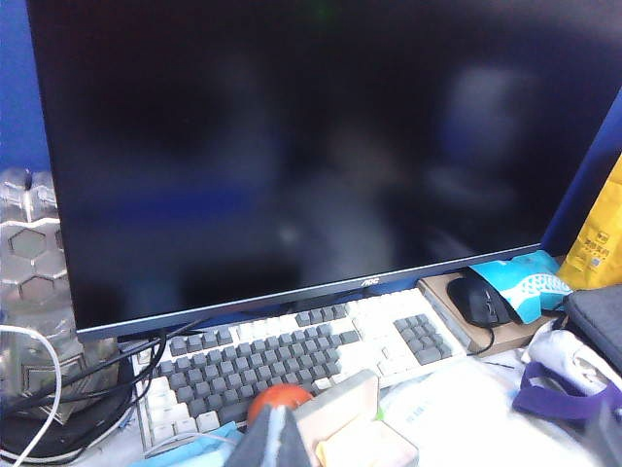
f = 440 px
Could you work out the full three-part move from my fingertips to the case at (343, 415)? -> Right 0.031 m, down 0.298 m, forward 0.239 m
